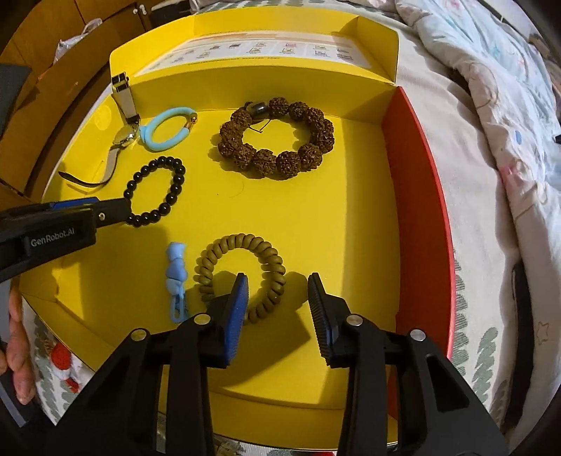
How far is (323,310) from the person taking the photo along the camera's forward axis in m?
0.09

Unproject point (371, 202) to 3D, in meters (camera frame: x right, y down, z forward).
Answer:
(0.072, -0.017, 0.153)

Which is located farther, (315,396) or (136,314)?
(136,314)

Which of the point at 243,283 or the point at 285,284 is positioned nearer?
the point at 243,283

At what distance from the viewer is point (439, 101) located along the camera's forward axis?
0.21m

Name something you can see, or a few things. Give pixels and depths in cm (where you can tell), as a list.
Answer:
- small blue clip (176, 281): 12.3 cm
- coiled hair tie (275, 277)

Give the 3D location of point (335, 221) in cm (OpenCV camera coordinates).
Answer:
(4.0, -0.3, 14.7)

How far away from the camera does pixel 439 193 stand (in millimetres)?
97

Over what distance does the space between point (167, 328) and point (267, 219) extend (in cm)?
10.4

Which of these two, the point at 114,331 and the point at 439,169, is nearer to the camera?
the point at 114,331

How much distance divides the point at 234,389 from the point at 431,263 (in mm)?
140

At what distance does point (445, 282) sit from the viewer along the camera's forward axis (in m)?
0.08

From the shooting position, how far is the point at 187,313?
122mm

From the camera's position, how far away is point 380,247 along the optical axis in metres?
0.14

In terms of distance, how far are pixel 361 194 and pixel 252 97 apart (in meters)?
0.14

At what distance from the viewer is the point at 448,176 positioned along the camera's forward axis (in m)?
0.17

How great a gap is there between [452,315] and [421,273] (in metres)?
0.04

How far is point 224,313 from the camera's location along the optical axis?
0.08 meters
